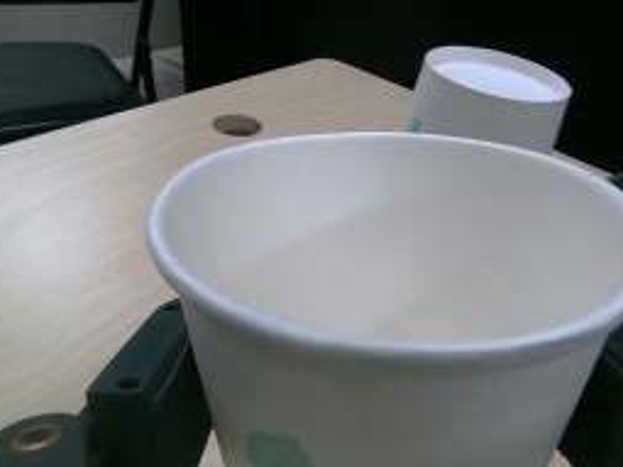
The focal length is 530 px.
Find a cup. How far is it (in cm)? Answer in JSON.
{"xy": [492, 99], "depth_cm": 17.6}
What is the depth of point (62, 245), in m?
0.357
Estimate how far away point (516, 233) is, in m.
0.092
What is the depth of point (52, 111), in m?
0.963
